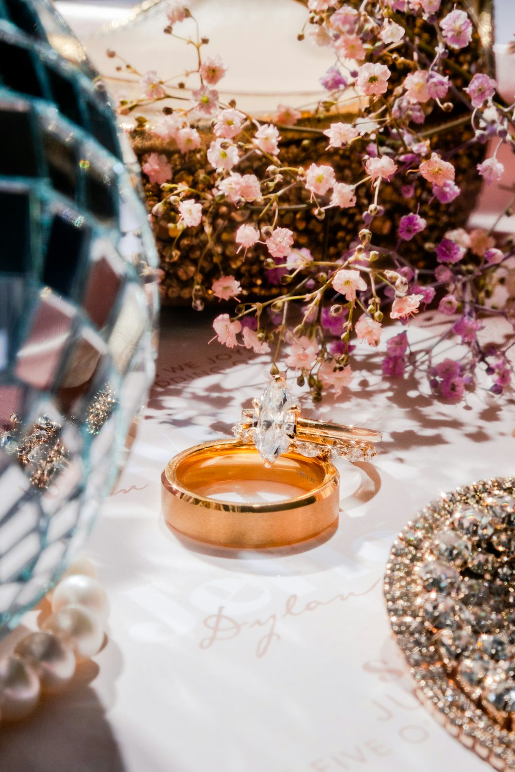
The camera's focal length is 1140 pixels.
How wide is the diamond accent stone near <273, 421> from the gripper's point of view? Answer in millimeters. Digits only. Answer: 6
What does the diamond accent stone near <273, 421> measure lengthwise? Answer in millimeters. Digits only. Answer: 12
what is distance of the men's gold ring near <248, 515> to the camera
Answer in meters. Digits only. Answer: 0.142
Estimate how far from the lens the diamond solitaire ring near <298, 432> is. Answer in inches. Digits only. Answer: 6.4
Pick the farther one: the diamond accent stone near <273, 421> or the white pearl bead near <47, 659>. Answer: diamond accent stone
